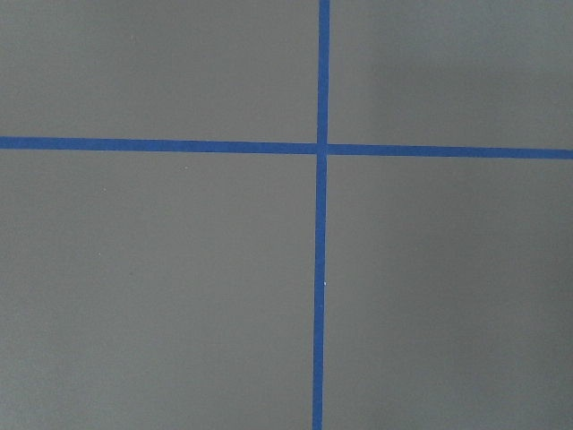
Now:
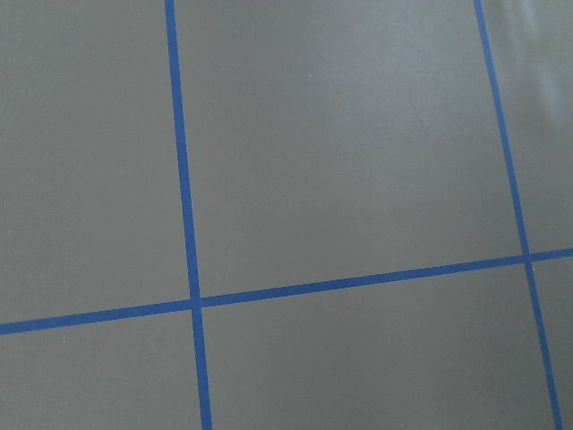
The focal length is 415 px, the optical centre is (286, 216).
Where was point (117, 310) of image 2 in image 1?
[242, 143]
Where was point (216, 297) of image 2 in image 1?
[343, 146]
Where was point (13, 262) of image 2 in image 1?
[136, 73]
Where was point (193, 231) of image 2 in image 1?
[329, 68]
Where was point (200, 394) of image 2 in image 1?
[317, 242]
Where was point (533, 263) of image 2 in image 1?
out of view
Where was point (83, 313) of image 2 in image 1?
[207, 141]
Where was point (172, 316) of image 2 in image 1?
[297, 159]
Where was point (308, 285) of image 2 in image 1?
[440, 148]
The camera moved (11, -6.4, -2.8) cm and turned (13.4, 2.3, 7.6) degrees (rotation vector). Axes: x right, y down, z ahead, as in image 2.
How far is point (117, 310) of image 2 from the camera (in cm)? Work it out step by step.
Match in image 1: (242, 143)
Lens distortion: small
Corrected for the turn = (242, 143) rotated by (-13.4, -2.3, -7.6) degrees = (223, 248)
Shift in x = 223 - 117 = 106 px
Pixels from centre = 223 - 286 = -63 px
Depth = (focal length · move right - pixels from centre · move ahead) / shift = (415 · 11 - (-63) · (-2.8)) / 106 = (4565 - 176.4) / 106 = 4388.6 / 106 = 41.4 cm
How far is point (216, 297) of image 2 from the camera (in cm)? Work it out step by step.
Match in image 1: (343, 146)
Lens distortion: small
Corrected for the turn = (343, 146) rotated by (-13.4, -2.3, -7.6) degrees = (322, 238)
Shift in x = 322 - 216 = 106 px
Pixels from centre = 322 - 286 = 36 px
Depth = (focal length · move right - pixels from centre · move ahead) / shift = (415 · 11 - 36 · (-2.8)) / 106 = (4565 - (-100.8)) / 106 = 4665.8 / 106 = 44.0 cm
